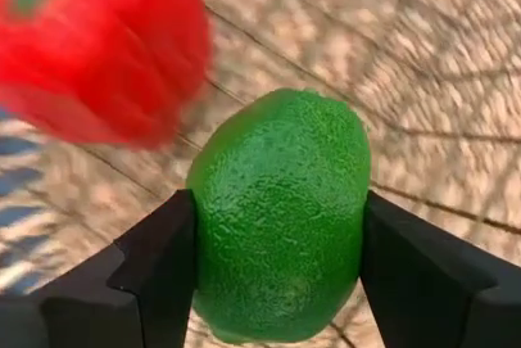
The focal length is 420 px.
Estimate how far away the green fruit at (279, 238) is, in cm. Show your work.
Physical size ≈ 6.0 cm
Edge pixels: (279, 90), (279, 342)
Size in the image = 342 − 90 = 252 px
Depth = focal length × physical size / size in the image = 420 × 6.0 / 252 = 10.0 cm
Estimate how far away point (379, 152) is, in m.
0.184
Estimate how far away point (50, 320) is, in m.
0.038
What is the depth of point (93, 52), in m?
0.107
